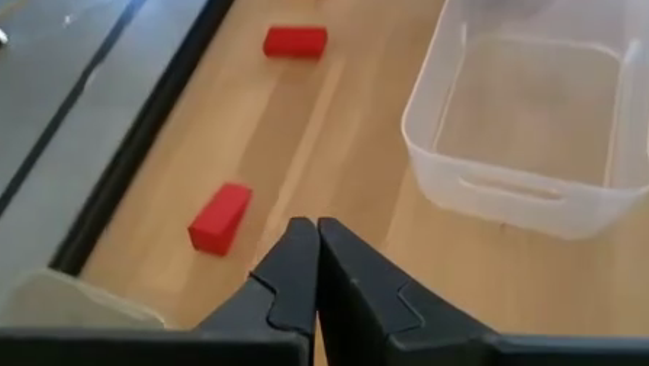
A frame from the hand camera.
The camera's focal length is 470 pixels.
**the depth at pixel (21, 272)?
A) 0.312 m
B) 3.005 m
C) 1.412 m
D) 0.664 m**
C)

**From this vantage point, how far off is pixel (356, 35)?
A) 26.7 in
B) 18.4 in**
B)

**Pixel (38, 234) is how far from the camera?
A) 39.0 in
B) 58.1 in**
B)

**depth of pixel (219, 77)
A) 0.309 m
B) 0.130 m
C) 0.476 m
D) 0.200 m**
C)

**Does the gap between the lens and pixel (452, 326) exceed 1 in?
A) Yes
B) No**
A)

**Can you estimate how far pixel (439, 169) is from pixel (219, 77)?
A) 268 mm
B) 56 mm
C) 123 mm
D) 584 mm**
A)

